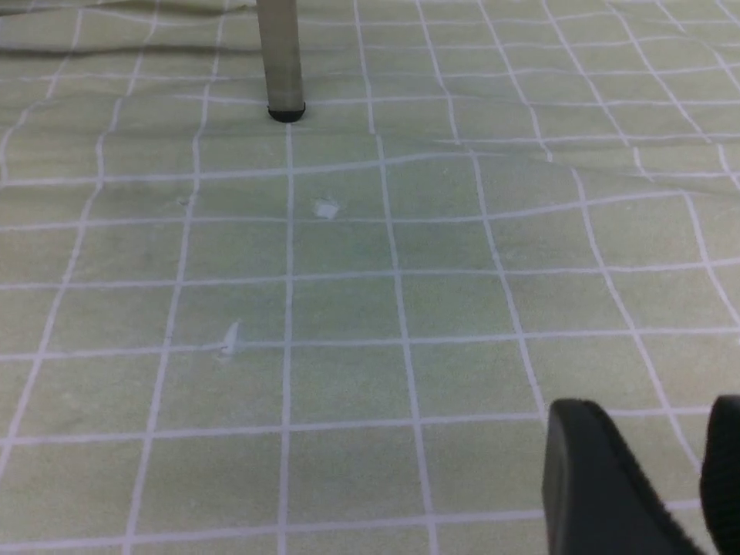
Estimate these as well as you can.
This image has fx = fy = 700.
1. In terms of depth, which comes first from the camera: the point at (127, 150) or the point at (70, 412)?
[1] the point at (70, 412) [2] the point at (127, 150)
1
2. Determine whether the point at (179, 463) or the point at (359, 211) is closer to the camera.
[1] the point at (359, 211) [2] the point at (179, 463)
2
3. Could you estimate how far the point at (119, 311) is from the camera?
[1] 30 centimeters [2] 13 centimeters [3] 20 centimeters [4] 45 centimeters
1
